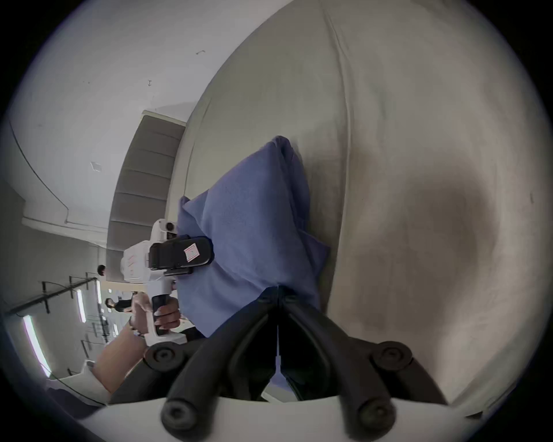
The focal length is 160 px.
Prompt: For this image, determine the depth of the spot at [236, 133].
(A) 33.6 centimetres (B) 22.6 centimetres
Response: B

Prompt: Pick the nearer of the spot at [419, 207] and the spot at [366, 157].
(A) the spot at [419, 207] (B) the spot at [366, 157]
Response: A

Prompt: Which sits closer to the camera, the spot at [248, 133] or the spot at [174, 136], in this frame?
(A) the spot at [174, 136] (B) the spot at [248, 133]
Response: B

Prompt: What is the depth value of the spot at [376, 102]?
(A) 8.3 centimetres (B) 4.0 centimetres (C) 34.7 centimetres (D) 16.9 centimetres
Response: A

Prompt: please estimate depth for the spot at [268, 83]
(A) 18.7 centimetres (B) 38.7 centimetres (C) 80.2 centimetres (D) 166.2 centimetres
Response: A

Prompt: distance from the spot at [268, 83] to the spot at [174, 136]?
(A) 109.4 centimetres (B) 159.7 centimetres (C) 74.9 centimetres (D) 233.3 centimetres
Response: A

